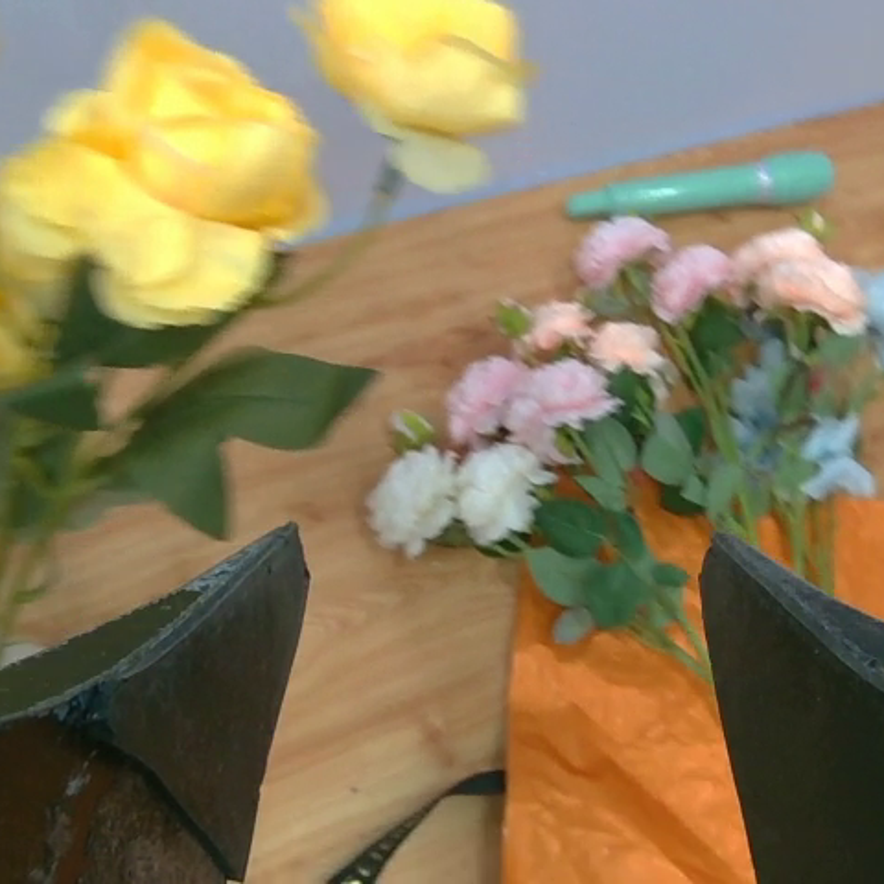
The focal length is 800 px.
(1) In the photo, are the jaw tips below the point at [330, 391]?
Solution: Yes.
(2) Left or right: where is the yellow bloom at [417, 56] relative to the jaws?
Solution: The yellow bloom at [417, 56] lies to the gripper's left.
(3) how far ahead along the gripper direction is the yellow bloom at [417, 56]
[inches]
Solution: The forward distance from the fingertips along the tool axis to the yellow bloom at [417, 56] is 4.1 inches.
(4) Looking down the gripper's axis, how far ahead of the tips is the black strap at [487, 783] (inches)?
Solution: Projected onto the approach axis, the distance from the fingertips to the black strap at [487, 783] comes to 2.6 inches.
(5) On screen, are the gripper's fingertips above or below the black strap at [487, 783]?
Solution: In the 2D image, the gripper's fingertips are above the black strap at [487, 783].
